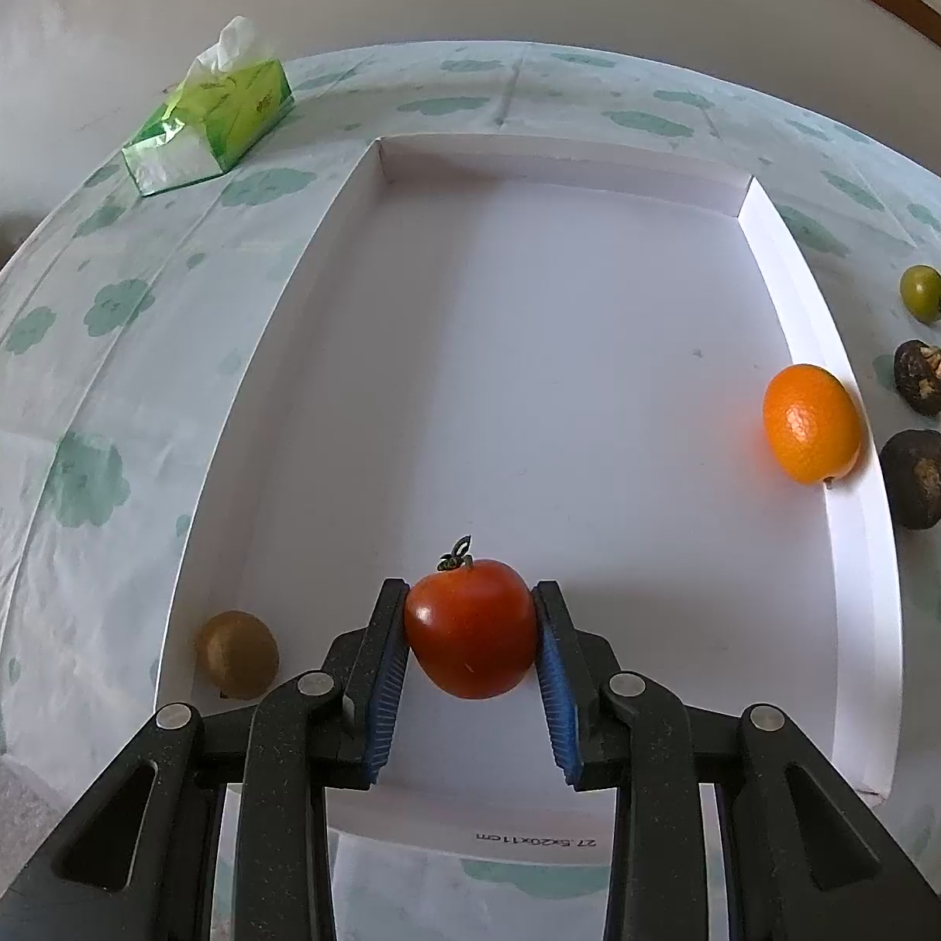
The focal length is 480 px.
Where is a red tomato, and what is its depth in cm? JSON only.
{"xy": [469, 627], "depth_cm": 9.9}
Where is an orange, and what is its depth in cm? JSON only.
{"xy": [811, 425], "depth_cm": 12.1}
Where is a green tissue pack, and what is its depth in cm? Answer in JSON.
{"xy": [209, 124], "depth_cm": 23.5}
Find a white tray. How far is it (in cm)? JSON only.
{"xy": [860, 534], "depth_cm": 11.8}
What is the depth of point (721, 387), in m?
0.162
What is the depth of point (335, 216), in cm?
18.3
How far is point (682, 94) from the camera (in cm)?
30.9
